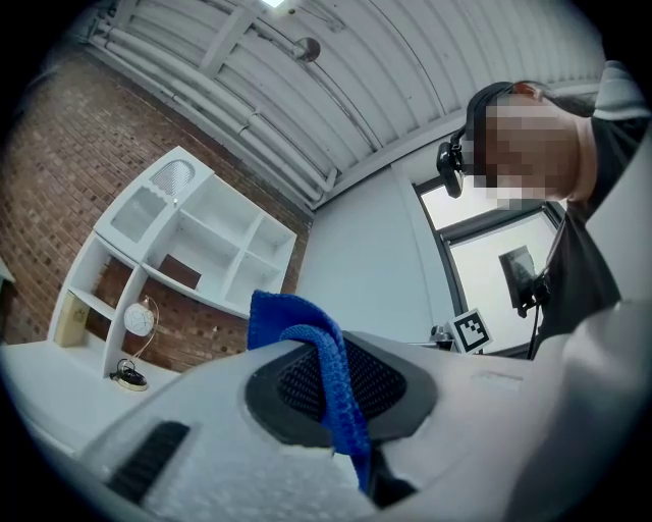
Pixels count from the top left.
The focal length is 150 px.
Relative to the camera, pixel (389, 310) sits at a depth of 0.8 m.
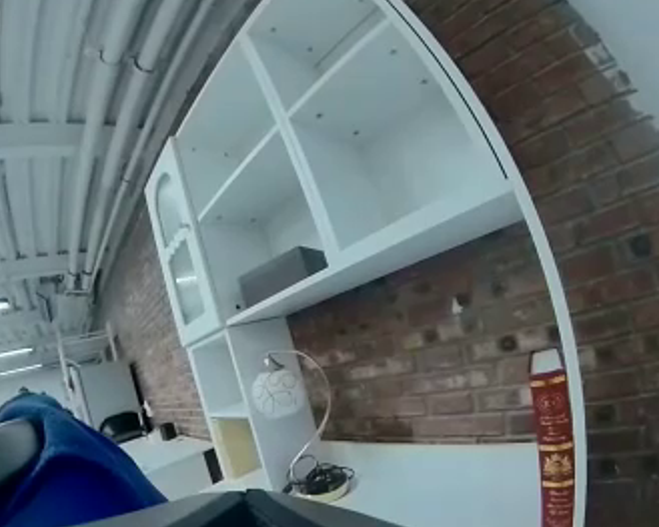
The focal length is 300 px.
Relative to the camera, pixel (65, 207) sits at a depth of 2.2 m.
